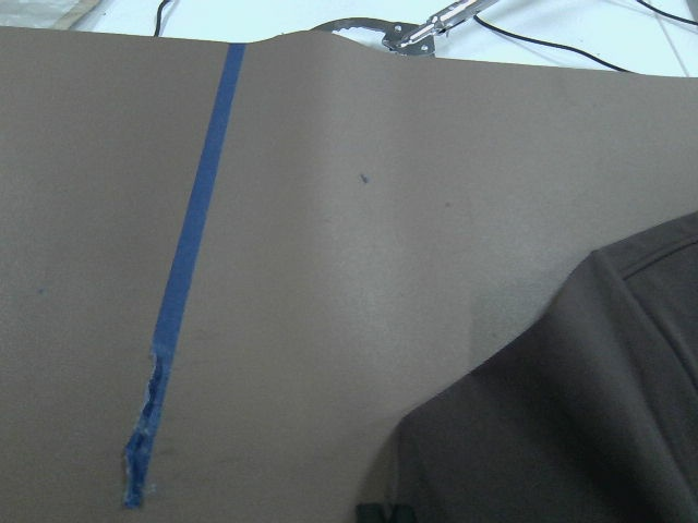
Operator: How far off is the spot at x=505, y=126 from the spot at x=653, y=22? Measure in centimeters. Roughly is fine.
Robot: 40
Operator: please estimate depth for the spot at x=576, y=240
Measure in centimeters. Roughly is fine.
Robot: 25
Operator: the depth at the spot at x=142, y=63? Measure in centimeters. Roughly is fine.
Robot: 29
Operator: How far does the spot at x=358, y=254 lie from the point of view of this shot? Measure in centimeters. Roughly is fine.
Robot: 23
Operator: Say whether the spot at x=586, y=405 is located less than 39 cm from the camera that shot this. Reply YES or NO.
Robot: YES.
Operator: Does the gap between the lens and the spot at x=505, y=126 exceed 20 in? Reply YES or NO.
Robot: NO.
